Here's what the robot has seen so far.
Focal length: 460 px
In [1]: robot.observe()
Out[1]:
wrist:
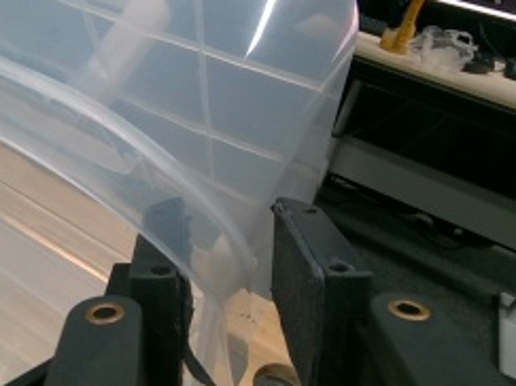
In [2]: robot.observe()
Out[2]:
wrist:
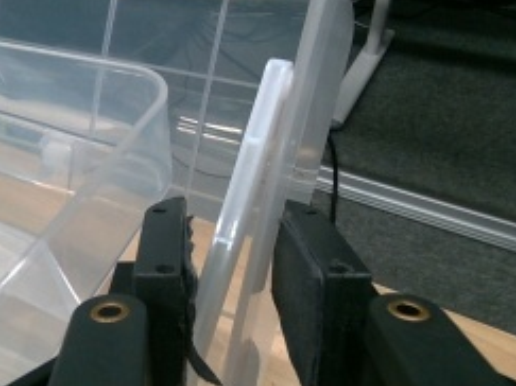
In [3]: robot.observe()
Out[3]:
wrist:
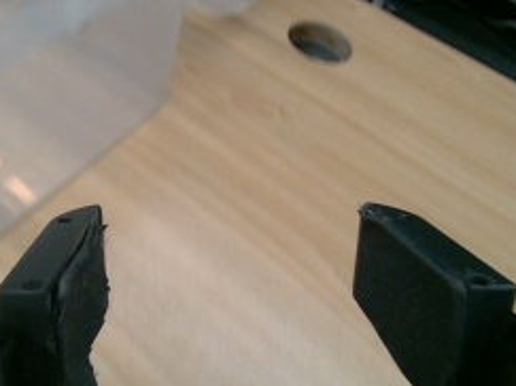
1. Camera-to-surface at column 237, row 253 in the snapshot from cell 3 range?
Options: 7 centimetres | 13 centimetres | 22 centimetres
22 centimetres
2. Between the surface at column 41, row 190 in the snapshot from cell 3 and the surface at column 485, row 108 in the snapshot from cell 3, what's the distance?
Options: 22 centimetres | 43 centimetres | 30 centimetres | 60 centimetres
30 centimetres
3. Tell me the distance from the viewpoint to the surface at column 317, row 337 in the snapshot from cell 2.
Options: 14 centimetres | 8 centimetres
8 centimetres
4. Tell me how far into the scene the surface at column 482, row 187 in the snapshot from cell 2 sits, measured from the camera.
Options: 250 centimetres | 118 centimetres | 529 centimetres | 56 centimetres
118 centimetres
